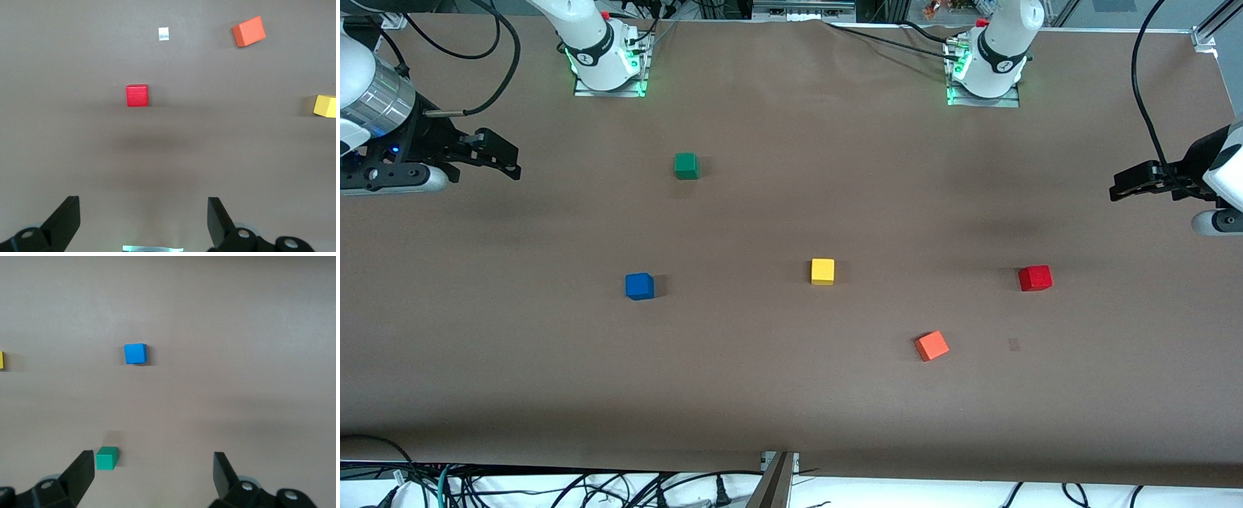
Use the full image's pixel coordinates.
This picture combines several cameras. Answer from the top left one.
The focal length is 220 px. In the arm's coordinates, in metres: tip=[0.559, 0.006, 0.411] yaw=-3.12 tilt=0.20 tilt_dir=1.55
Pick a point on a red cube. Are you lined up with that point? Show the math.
Red cube: at (137, 96)
Going straight down, the gripper lands at: (155, 97)
Gap right in the image ≈ -0.043 m
Gap up in the image ≈ 0.013 m
Image right, in the arm's axes = (cos(yaw), sin(yaw)) = (cos(-3.12), sin(-3.12)) = (-1.000, -0.022)
Image up, in the arm's axes = (-sin(yaw), cos(yaw)) = (0.022, -1.000)
Move = gap right × image right + gap up × image up = -0.043 × (-1.000, -0.022) + 0.013 × (0.022, -1.000) = (0.043, -0.012) m
Goal = tip + move = (0.559, 0.006) + (0.043, -0.012) = (0.602, -0.006) m
Distance to move = √(0.043² + (-0.012)²) = 0.045 m
Lined up (within 0.02 m)? 0.045 ≥ 0.02, so no
